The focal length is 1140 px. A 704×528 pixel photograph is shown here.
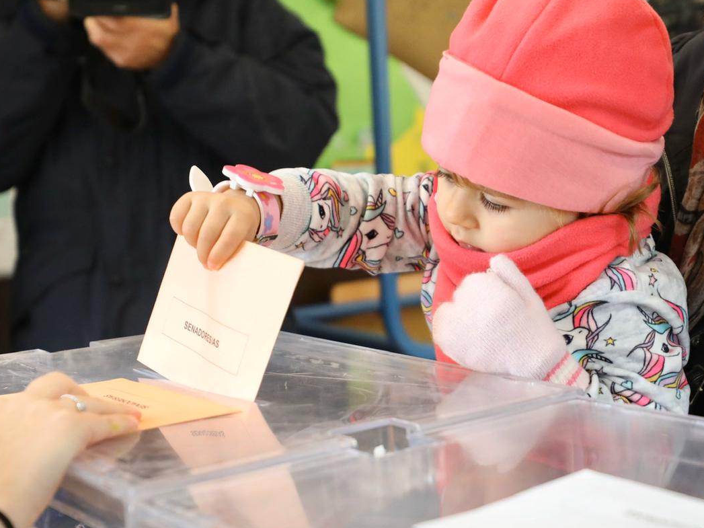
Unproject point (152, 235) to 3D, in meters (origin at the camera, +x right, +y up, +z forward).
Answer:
(-0.31, 0.04, 1.78)

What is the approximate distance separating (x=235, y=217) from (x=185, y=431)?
250 mm

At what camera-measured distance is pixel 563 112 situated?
99 centimetres

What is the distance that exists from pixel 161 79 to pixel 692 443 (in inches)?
45.3

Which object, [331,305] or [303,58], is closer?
[303,58]

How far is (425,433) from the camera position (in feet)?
2.50

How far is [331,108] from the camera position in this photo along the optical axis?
6.11ft

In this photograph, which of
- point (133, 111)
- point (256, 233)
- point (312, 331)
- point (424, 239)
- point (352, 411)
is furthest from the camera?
point (312, 331)

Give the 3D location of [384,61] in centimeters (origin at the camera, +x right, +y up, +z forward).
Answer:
(7, 43, 241)

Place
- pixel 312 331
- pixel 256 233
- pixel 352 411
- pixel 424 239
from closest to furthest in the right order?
pixel 352 411 → pixel 256 233 → pixel 424 239 → pixel 312 331

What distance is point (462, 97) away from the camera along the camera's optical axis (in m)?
1.03

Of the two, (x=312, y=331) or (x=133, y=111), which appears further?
(x=312, y=331)

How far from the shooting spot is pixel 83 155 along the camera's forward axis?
1785mm

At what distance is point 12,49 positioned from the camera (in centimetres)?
171

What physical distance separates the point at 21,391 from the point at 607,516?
17.6 inches

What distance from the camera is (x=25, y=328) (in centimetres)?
181

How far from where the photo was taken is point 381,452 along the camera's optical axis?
72cm

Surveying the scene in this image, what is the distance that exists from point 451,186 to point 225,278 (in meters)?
0.26

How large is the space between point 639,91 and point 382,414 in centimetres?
42

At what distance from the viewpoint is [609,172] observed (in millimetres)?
1029

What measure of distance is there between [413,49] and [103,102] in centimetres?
143

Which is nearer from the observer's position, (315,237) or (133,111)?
(315,237)

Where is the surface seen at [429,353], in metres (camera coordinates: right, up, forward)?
(0.17, -0.19, 2.47)
